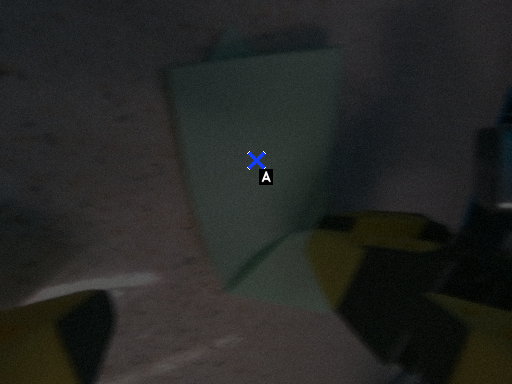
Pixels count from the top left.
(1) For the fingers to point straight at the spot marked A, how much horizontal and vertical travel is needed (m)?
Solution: left by 0.002 m, up by 0.019 m
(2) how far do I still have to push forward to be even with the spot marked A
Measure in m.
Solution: around 0.070 m
